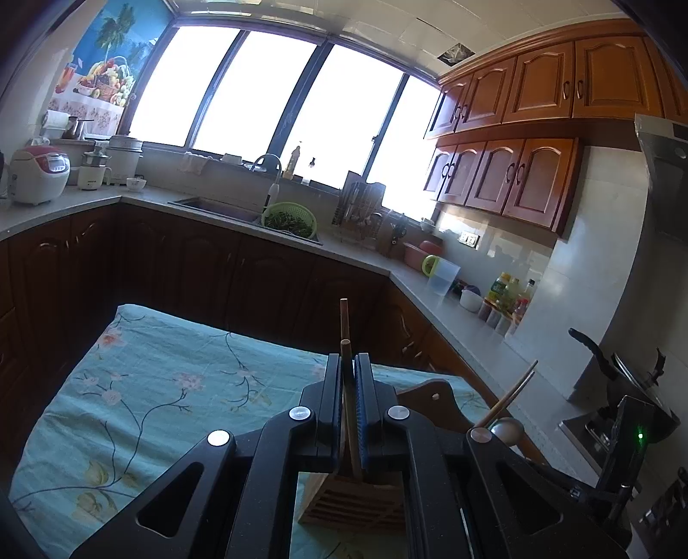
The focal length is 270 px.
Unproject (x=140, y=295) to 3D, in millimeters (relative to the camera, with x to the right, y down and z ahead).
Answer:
(-1070, 11, 1088)

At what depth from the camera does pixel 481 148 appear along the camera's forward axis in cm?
124.8

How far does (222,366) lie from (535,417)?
61.3 cm

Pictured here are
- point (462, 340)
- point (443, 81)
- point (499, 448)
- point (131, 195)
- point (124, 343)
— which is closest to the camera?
point (499, 448)

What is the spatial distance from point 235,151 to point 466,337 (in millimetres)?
1836

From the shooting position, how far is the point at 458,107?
1.325m

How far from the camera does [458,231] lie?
6.006ft

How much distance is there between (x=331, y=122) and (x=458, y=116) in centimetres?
90.0

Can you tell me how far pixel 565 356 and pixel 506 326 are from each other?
1.004ft

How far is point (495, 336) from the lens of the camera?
35.98 inches

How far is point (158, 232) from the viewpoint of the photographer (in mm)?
1002

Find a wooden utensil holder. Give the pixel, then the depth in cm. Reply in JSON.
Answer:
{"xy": [357, 500], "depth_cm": 16.2}

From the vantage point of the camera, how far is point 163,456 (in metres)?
0.191

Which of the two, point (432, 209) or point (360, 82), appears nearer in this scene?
point (360, 82)

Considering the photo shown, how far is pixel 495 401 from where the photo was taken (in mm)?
535

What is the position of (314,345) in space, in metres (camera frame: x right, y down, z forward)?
(-0.172, 0.276, 1.391)

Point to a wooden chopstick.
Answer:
(345, 348)

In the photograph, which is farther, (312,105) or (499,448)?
(312,105)

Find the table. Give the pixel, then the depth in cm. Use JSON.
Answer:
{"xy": [141, 379], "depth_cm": 26.3}

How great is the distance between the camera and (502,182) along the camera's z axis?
3.567 feet
